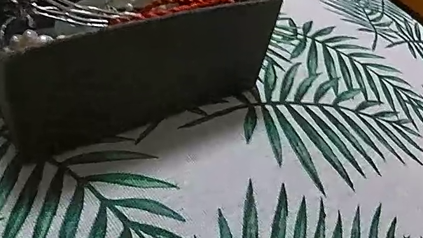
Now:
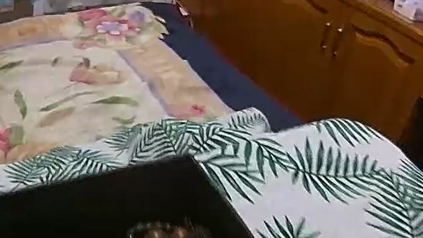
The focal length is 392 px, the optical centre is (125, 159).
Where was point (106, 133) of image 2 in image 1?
hidden
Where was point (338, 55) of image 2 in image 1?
out of view
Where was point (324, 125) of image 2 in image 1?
out of view
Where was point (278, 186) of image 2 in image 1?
out of view
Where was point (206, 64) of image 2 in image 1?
out of view
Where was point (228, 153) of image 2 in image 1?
out of view
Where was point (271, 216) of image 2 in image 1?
out of view
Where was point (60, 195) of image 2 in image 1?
out of view
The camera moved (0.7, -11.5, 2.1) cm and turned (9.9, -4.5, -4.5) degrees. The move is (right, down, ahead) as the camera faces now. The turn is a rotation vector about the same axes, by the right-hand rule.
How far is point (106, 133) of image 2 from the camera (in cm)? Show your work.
Same point in image 1: hidden, so can't triangulate
Depth ≈ 80.6 cm
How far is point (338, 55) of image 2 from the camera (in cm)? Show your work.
Same point in image 1: out of view, so can't triangulate
Depth ≈ 120.0 cm
